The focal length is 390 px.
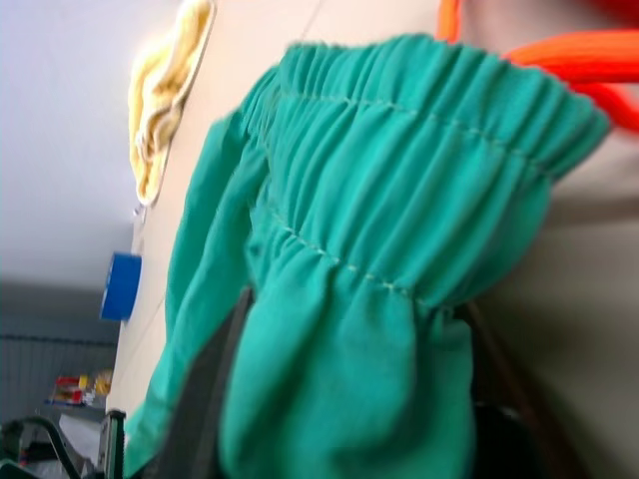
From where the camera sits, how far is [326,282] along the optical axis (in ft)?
0.20

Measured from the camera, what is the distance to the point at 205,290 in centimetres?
12.3

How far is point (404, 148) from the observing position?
6.1cm

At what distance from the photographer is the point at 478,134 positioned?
0.06 m

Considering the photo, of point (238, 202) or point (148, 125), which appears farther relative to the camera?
point (148, 125)

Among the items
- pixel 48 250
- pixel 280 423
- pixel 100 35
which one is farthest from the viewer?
pixel 48 250

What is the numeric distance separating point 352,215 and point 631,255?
0.201 feet

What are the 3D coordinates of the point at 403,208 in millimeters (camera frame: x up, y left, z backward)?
(4, -13, -60)

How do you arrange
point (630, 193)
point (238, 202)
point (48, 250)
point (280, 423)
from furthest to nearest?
point (48, 250) → point (238, 202) → point (630, 193) → point (280, 423)

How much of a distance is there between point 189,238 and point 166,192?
51.4 centimetres

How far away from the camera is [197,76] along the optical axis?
22.62 inches

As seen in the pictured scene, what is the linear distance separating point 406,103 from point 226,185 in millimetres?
89

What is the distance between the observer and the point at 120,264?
657mm

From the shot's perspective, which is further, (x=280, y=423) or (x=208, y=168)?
(x=208, y=168)

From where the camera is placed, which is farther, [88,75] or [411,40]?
[88,75]

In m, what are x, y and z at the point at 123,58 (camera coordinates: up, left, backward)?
(0.281, 0.309, -0.615)

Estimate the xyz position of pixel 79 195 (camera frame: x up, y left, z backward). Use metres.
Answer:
(0.084, 0.494, -0.804)

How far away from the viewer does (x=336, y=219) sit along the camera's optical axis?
6.4 centimetres

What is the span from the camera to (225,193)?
126 millimetres

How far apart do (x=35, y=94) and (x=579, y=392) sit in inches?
31.87

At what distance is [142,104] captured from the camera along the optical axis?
63.4cm

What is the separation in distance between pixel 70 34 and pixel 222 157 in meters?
0.62

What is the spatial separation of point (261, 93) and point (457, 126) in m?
0.08
